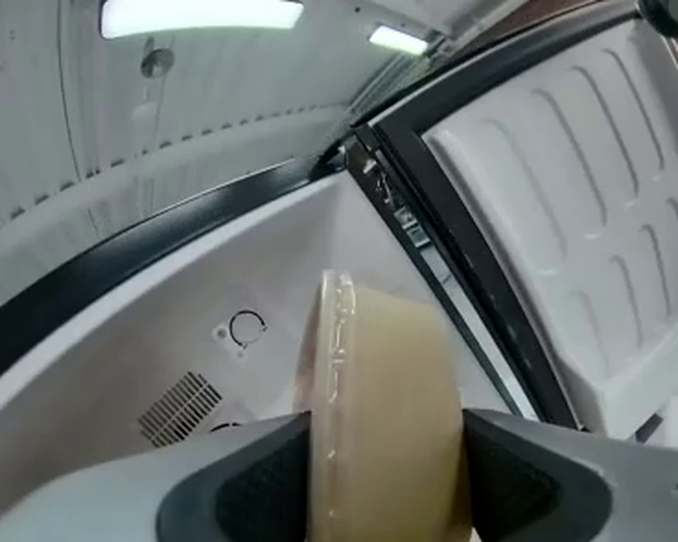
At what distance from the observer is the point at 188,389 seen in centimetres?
27.7

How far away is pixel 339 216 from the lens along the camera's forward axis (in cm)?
24.6

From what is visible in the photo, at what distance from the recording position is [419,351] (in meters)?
0.10

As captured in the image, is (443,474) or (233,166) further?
(233,166)

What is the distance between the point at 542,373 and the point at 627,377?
6.26 inches

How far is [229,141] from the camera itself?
117.19 inches

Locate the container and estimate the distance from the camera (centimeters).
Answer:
[380,430], 8.4 centimeters

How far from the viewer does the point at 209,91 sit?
2180 millimetres

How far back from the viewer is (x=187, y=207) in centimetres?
13.7

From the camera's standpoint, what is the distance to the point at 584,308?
214mm

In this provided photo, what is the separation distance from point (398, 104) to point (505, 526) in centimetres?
25.5

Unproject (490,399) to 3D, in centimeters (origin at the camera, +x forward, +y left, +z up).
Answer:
(25.7, -16.3, -14.1)

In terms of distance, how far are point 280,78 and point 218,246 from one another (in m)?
3.27

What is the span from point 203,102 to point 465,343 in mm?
2935

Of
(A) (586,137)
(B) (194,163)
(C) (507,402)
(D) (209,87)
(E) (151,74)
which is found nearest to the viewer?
(A) (586,137)

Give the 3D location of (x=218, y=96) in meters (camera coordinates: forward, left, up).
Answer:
(2.336, 1.170, 1.629)

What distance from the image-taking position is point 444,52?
3327mm

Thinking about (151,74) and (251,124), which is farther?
(251,124)
